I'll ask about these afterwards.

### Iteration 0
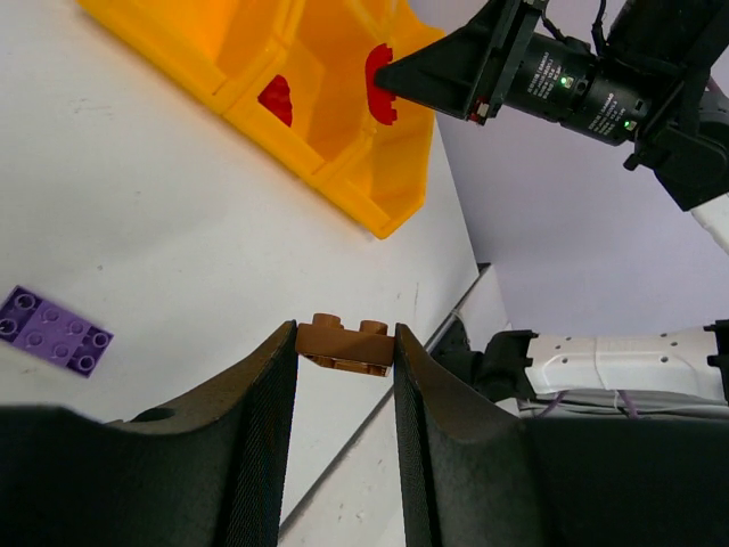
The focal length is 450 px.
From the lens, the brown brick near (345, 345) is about 13.8 cm away.
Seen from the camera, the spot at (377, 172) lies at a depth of 58.1 cm.

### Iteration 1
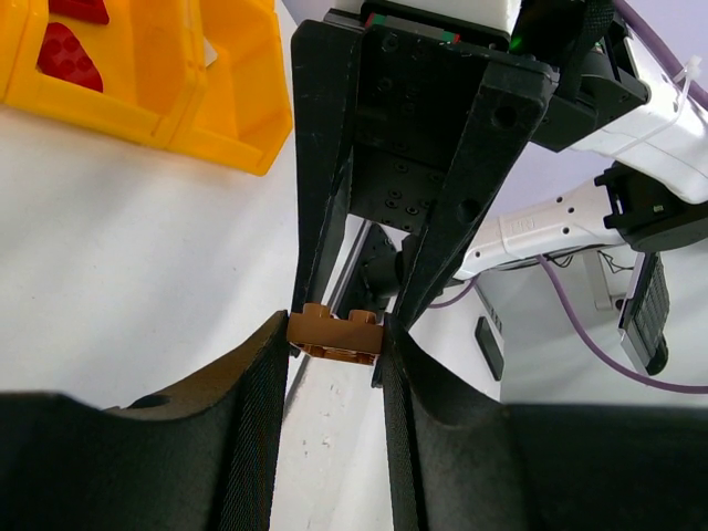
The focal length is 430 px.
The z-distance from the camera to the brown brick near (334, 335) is 13.7 cm.

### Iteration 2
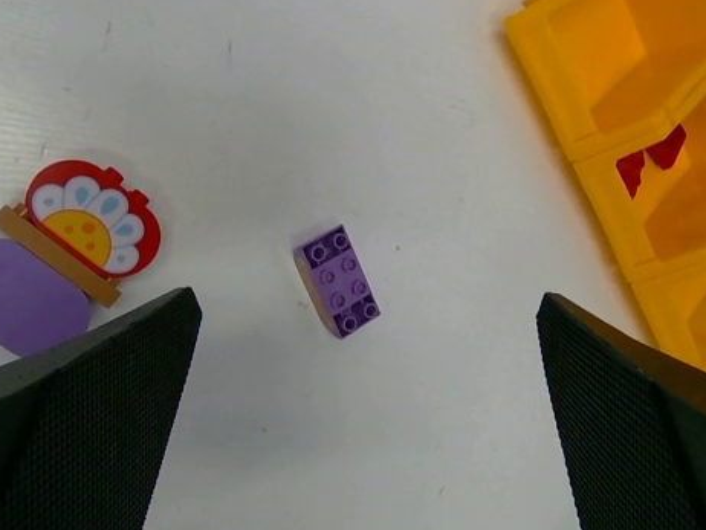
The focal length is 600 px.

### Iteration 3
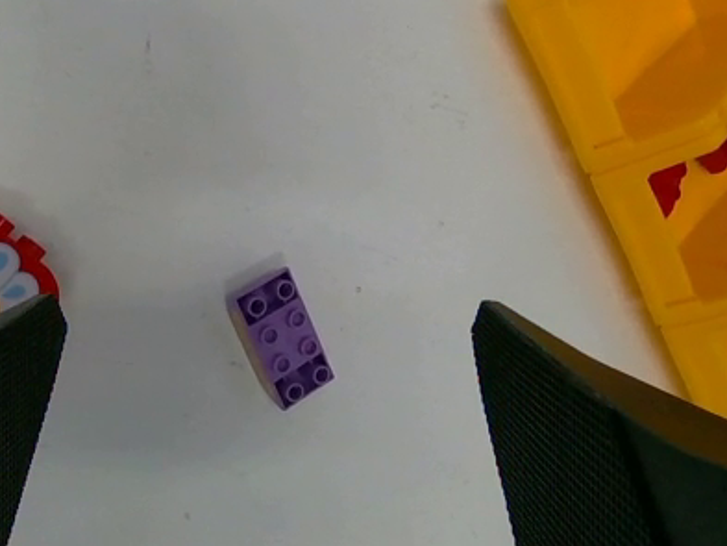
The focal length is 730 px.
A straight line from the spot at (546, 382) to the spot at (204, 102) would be 26.0 cm long.
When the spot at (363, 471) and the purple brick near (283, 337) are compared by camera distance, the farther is the spot at (363, 471).
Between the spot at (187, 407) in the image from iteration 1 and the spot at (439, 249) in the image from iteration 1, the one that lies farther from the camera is the spot at (439, 249) in the image from iteration 1.
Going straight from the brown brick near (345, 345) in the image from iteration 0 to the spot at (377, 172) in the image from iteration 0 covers 47.0 cm.
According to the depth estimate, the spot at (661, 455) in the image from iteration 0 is 3.2 cm from the camera.
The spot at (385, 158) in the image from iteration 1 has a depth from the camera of 17.4 cm.
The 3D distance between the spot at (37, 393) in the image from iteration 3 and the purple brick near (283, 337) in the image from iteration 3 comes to 21.4 cm.
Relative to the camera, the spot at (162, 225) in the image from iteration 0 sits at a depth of 34.9 cm.
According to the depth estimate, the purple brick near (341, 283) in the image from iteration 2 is 36.4 cm from the camera.
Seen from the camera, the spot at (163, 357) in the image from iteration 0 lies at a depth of 34.1 cm.
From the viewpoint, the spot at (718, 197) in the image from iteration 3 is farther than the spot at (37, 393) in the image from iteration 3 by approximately 41.0 cm.
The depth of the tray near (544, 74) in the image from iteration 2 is 41.7 cm.
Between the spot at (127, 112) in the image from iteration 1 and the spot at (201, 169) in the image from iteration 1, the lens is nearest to the spot at (127, 112) in the image from iteration 1.
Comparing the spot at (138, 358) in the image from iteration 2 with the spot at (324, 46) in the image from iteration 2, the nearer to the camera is the spot at (138, 358) in the image from iteration 2.
